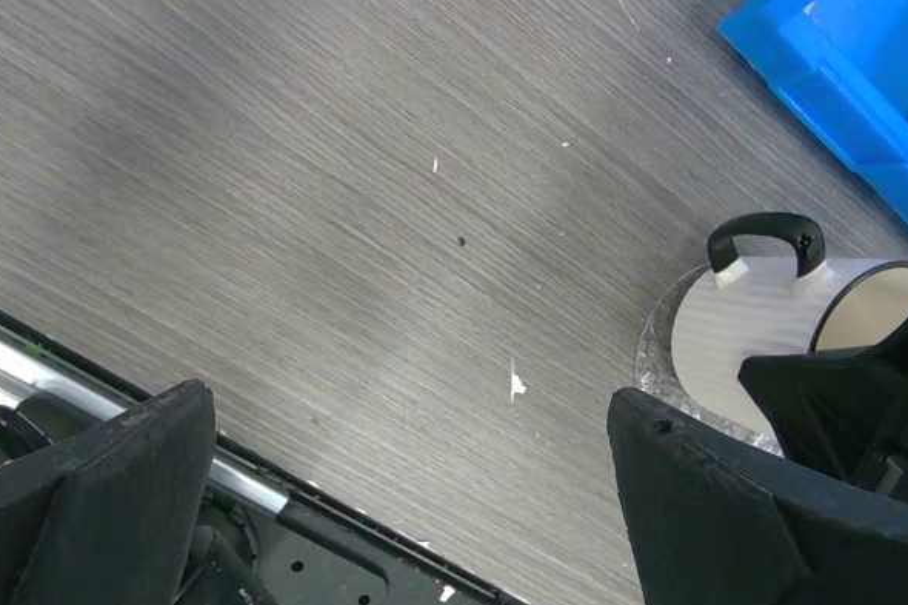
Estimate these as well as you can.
In which direction and by how much should the end effector translate sideways to align with the mug at (x=771, y=305)?
Options: right by 15.2 cm | left by 15.2 cm
-> right by 15.2 cm
Tell me whether the jaws would still fall short of the blue bin at (x=907, y=43) once pushed 20 cm along their axis.
Options: Yes | No
-> Yes
How far to the left or right of where the gripper is pointing is the blue bin at (x=907, y=43)?
Options: left by 28.0 cm | right by 28.0 cm
-> right by 28.0 cm
If the end effector travels 6 cm straight along where it's pointed, does it stop short of the mug at (x=771, y=305)?
Options: No | Yes
-> Yes
